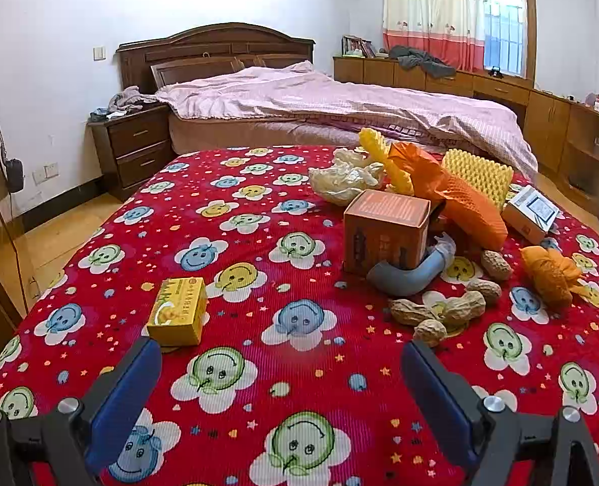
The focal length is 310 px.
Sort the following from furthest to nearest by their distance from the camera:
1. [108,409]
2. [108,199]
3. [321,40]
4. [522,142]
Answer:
[321,40] → [108,199] → [522,142] → [108,409]

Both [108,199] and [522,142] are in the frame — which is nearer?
[522,142]

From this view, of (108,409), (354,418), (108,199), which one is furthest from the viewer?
(108,199)

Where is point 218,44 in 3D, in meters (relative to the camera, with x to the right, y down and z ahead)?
(-0.615, -1.580, 2.030)

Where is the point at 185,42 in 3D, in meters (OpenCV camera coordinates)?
(-0.804, -1.479, 1.810)

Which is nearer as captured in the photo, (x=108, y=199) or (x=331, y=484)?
(x=331, y=484)

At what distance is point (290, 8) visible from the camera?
248.3cm

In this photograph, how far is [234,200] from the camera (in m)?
0.303

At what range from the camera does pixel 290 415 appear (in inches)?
4.71

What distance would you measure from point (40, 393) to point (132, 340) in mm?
68

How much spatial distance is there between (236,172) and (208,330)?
0.256m

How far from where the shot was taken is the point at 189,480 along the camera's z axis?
9.1 centimetres

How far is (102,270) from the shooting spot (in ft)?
0.675

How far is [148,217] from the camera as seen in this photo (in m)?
0.275

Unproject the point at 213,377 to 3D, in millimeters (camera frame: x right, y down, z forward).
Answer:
(-41, 65, 136)

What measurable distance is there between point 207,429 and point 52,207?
2.083m

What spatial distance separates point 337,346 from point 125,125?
1.780 metres

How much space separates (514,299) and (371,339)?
11.2 centimetres

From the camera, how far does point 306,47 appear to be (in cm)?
279.2

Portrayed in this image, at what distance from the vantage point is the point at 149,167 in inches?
65.62

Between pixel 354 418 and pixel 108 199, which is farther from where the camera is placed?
pixel 108 199

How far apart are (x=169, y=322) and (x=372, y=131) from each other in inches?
9.91

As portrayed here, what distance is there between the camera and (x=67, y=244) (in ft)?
4.172
